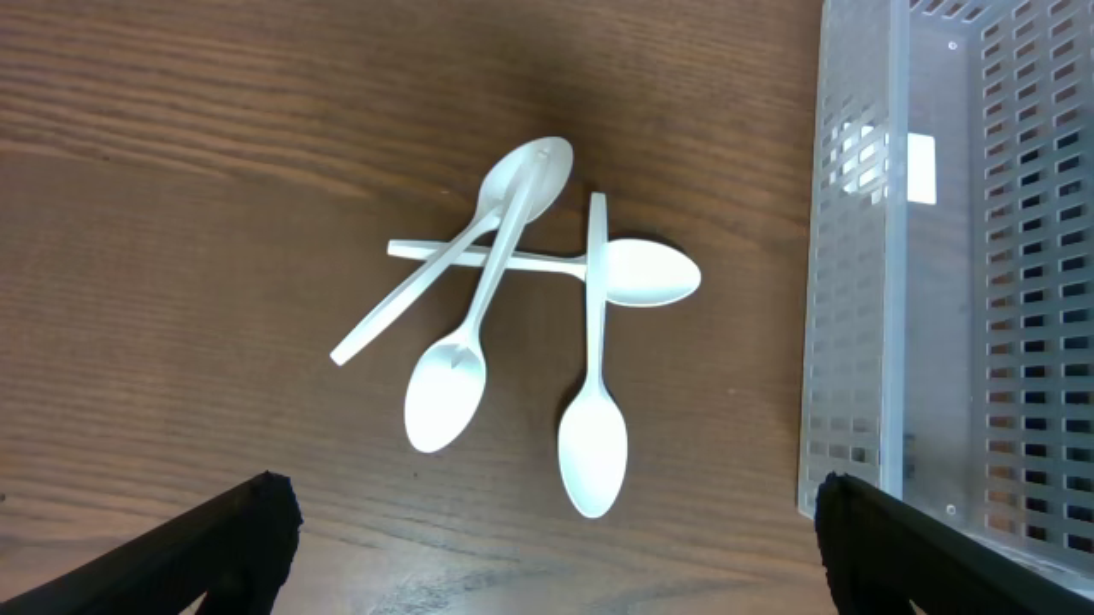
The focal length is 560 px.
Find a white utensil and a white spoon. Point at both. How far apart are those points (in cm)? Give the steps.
White utensil: at (655, 275), depth: about 30.1 cm
White spoon: at (594, 427), depth: about 28.5 cm
Offset across the image: about 8.6 cm
Depth offset = 30.1 - 28.5 = 1.6 cm
Total distance = sqrt(offset across the image^2 + depth offset^2) = sqrt(8.6^2 + 1.6^2) = 8.7 cm
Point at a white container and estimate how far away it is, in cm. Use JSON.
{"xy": [947, 392], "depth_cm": 31.8}
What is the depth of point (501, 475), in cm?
28.8
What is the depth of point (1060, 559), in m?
0.267
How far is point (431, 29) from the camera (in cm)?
32.4
